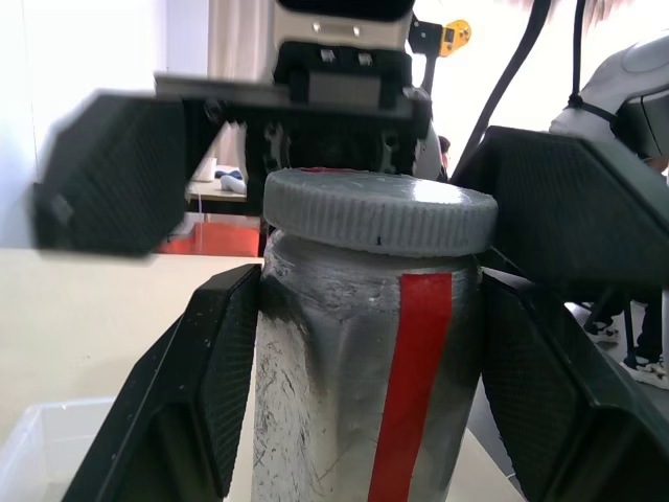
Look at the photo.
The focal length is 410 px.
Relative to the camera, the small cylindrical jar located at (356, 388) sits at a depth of 0.077 metres.
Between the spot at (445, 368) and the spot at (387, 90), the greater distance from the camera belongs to the spot at (387, 90).
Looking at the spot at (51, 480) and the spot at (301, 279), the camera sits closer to the spot at (301, 279).
